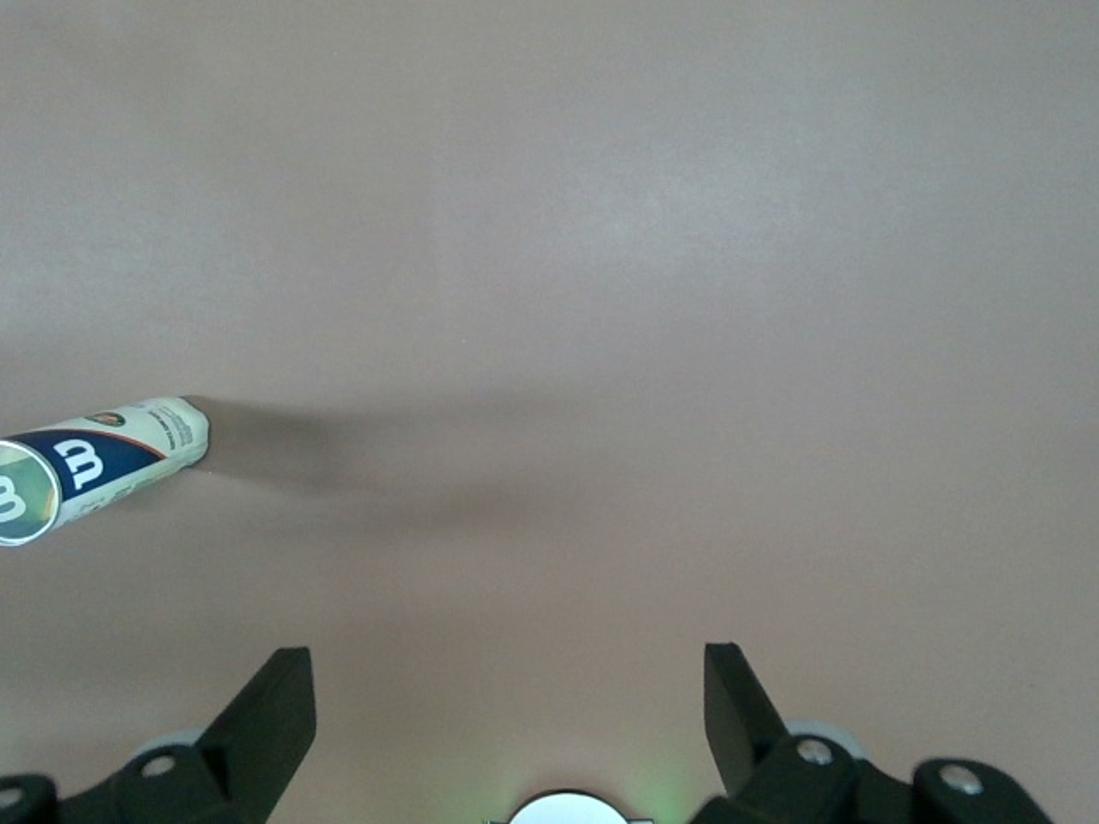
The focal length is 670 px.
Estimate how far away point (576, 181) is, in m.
0.602
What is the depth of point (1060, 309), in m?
0.605
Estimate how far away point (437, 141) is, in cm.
60.1
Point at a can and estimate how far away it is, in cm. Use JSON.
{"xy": [71, 467], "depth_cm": 46.9}
